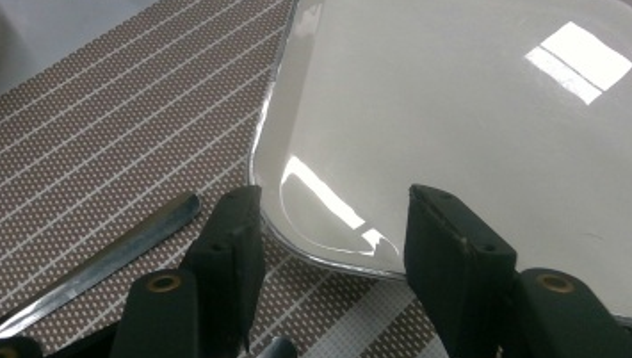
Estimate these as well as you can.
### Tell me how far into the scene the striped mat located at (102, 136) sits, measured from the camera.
Approximately 5.6 in.

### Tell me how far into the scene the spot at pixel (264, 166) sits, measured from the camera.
Approximately 5.0 in.

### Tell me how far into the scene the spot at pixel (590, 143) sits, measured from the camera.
Approximately 5.7 in.

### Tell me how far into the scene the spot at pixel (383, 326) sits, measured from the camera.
Approximately 4.6 in.

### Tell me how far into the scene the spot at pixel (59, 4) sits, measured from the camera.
Approximately 6.7 in.

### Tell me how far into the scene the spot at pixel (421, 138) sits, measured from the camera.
Approximately 5.7 in.

